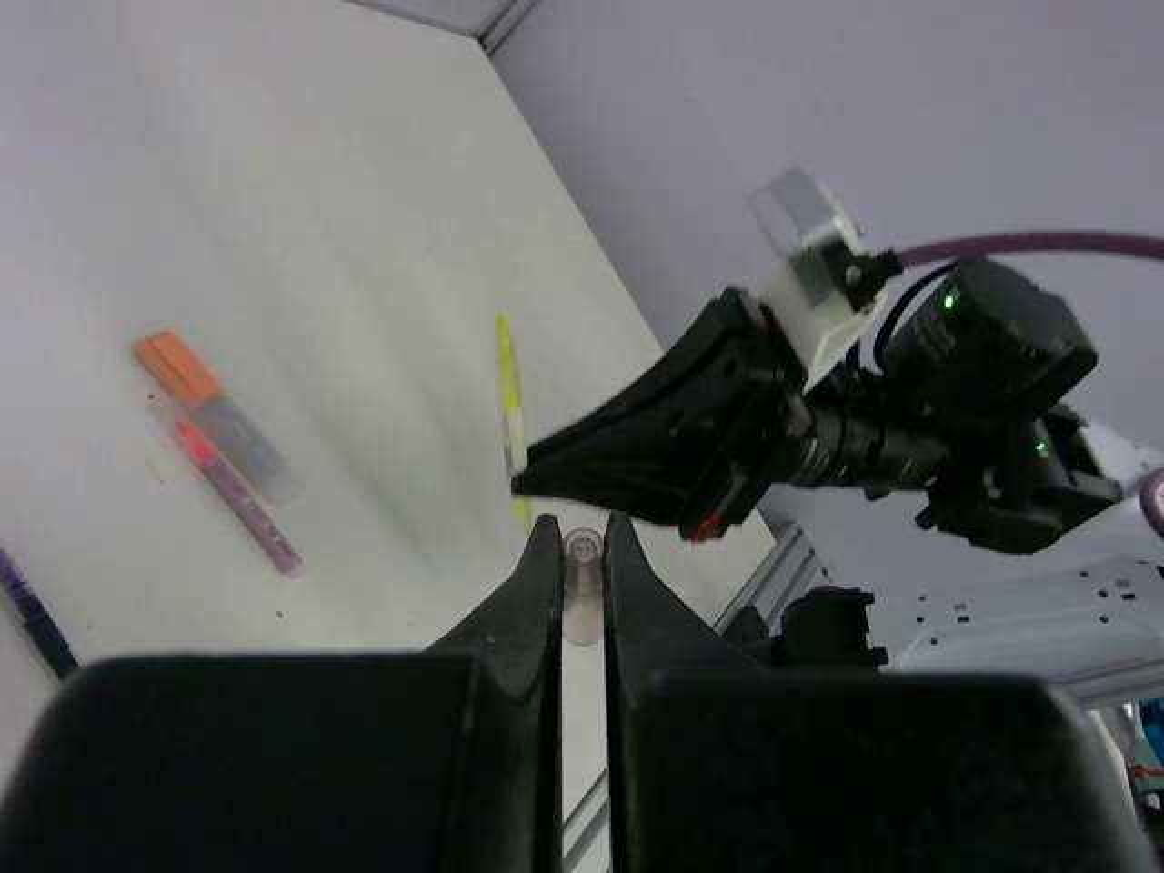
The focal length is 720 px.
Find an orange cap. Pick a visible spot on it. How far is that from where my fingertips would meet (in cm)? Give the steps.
Where the fingertips would meet: pixel (584, 529), depth ≈ 14.9 cm
Orange cap: pixel (159, 353), depth ≈ 38.4 cm
Ahead = object depth - fingertip depth = 38.4 - 14.9 = 23.5 cm
Right of the fingertips ≈ -23.4 cm
Down from the fingertips ≈ -6.5 cm
Distance = √(ahead² + right² + down²) = √(23.5² + (-23.4)² + (-6.5)²) = 33.8 cm
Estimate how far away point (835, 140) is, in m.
0.75
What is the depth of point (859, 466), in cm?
32.4
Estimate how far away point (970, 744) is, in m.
0.03
